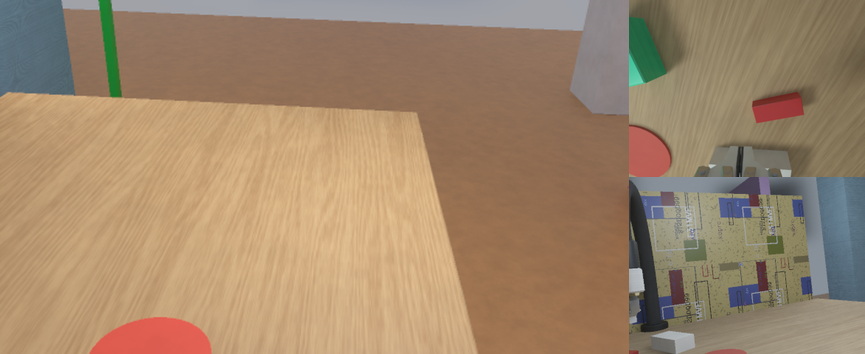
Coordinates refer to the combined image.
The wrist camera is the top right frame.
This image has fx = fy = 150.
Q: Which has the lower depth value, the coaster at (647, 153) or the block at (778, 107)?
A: block
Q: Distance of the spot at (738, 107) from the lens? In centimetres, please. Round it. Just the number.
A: 20
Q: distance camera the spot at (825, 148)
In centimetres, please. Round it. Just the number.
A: 21
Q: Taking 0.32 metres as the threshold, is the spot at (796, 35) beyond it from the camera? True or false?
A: false
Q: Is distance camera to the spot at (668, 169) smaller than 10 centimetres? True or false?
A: false
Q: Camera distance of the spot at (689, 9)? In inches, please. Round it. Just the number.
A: 6
